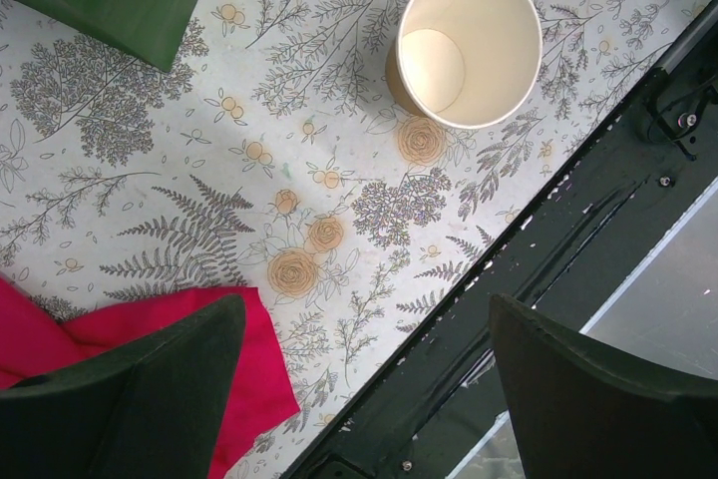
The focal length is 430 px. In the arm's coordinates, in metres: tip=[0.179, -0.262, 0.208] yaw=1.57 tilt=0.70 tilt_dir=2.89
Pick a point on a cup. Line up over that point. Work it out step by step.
Cup: at (462, 65)
Going straight down, the gripper lands at: (320, 220)
Error right in the picture: about 0.109 m
Error up in the picture: about 0.118 m
Picture right, in the arm's axes = (cos(yaw), sin(yaw)) = (cos(1.57), sin(1.57)) = (0.001, 1.000)
Picture up, in the arm's axes = (-sin(yaw), cos(yaw)) = (-1.000, 0.001)
Move = error right * picture right + error up * picture up = 0.109 * (0.001, 1.000) + 0.118 * (-1.000, 0.001) = (-0.118, 0.109) m
New position = tip + move = (0.179, -0.262) + (-0.118, 0.109) = (0.061, -0.153) m
Distance to move = sqrt((-0.118)^2 + 0.109^2) = 0.161 m
Lined up before the move (within 0.02 m)? 0.161 >= 0.02, so no
